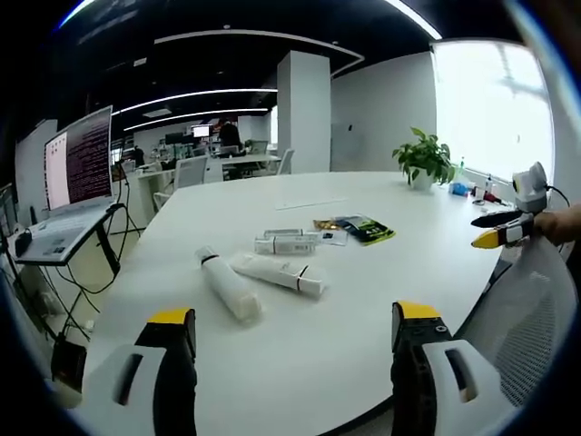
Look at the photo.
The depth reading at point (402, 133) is 2.40 metres.
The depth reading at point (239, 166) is 3.36 metres.
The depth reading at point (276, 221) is 0.54 metres.
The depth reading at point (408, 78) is 1.96 metres.
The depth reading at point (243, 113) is 5.62 metres.
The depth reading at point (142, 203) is 1.97 metres.
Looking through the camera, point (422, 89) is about 1.82 metres away.
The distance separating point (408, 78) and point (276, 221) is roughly 3.13 metres.
